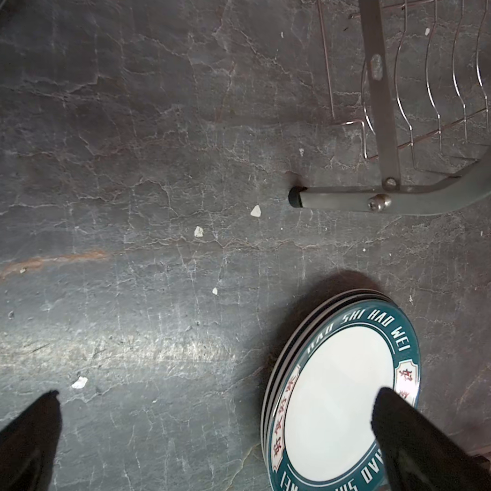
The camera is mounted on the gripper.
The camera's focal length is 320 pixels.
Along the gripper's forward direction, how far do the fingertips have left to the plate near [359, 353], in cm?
15.0
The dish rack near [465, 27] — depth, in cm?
32.3
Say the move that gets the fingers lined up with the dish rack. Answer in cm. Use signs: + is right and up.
25.5, 11.3
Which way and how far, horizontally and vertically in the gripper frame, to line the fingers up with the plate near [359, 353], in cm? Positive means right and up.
13.2, -14.2
